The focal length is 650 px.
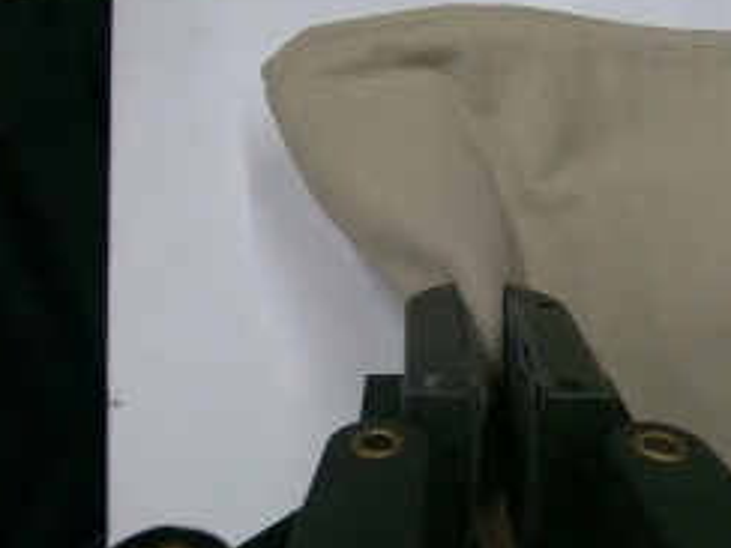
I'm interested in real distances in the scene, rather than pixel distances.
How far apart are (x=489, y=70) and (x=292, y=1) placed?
0.267 feet

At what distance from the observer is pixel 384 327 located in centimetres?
14.5

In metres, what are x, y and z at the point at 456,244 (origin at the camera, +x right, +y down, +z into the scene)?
(0.015, -0.005, 0.106)

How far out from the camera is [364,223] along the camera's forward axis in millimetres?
116

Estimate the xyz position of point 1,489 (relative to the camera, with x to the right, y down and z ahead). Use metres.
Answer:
(-0.114, 0.068, 0.211)

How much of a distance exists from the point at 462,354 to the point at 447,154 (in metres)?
0.051

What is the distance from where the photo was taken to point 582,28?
0.493 ft

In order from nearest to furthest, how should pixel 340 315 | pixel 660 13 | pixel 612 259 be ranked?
pixel 612 259 < pixel 340 315 < pixel 660 13

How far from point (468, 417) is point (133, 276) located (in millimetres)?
109

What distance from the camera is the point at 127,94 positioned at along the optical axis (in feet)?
0.610

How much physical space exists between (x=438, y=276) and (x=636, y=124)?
0.071 meters

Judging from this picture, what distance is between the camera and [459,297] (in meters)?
0.098

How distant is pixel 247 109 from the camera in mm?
179

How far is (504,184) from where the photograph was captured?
13.0 centimetres

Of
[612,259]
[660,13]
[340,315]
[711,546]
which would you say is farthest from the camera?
[660,13]

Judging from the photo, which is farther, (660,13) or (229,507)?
(660,13)

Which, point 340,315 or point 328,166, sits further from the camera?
point 340,315

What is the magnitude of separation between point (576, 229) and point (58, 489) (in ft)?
0.619

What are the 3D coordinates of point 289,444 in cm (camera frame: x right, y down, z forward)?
(-1.6, 3.5, 13.6)

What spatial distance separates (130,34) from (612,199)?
0.146 meters

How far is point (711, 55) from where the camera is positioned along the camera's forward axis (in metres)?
0.155

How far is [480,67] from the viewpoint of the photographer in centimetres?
14.1

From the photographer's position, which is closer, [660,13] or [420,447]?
[420,447]
